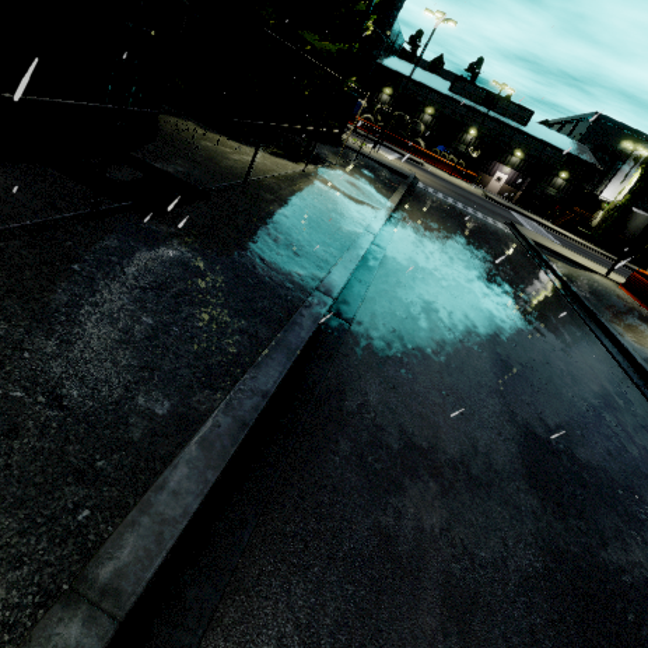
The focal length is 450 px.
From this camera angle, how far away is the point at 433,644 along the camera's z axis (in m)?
3.29

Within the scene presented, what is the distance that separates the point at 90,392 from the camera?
3.71 metres

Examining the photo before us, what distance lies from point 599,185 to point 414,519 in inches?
2547

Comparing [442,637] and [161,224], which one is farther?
[161,224]

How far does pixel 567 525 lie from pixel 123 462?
15.4ft

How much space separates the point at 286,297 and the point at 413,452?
321 cm

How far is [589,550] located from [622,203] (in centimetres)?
5355

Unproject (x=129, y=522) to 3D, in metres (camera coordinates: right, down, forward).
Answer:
(-1.15, 1.16, 2.59)

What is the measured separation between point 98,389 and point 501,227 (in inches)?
1144

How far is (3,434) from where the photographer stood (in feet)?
9.77

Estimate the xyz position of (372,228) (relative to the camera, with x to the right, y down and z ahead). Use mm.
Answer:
(1231, -2511, 11732)

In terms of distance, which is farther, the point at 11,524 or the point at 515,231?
the point at 515,231

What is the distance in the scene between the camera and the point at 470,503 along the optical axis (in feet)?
15.7

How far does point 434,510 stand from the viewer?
4.42 metres

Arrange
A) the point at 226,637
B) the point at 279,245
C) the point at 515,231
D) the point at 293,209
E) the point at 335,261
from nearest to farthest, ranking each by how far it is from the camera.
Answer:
the point at 226,637, the point at 279,245, the point at 335,261, the point at 293,209, the point at 515,231

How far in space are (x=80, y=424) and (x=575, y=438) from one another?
6.92m

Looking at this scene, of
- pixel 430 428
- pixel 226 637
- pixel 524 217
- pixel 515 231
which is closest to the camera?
pixel 226 637

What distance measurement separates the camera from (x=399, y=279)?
1008 cm

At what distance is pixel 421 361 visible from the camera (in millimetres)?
7029

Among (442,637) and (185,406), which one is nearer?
(442,637)

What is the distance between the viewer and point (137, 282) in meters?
5.28

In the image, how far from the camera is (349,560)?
3501 mm

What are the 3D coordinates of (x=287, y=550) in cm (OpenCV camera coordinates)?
(-28, 162, 331)
